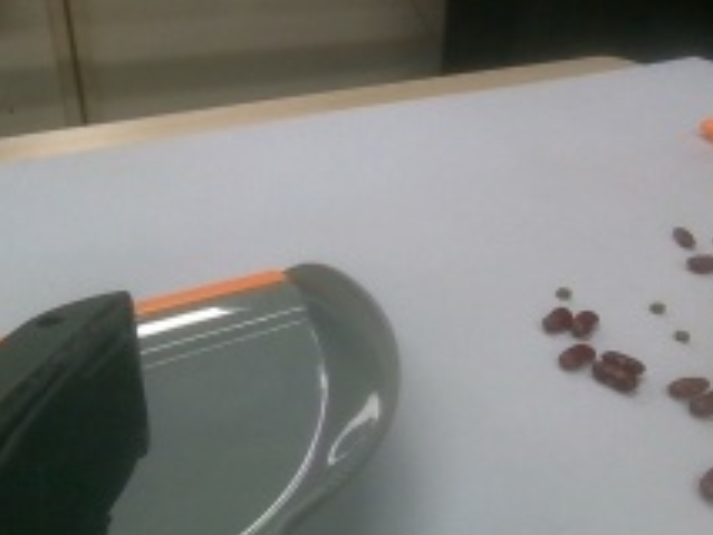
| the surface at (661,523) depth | 19.9 cm |
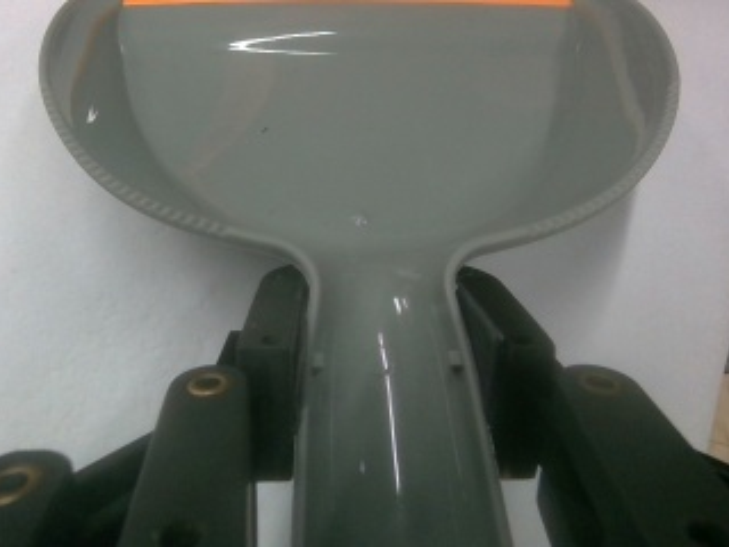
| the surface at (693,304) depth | 15.0 cm |
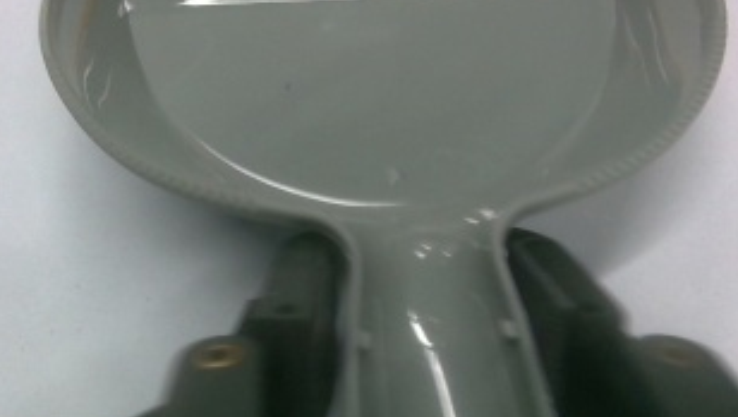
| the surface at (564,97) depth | 15.8 cm |
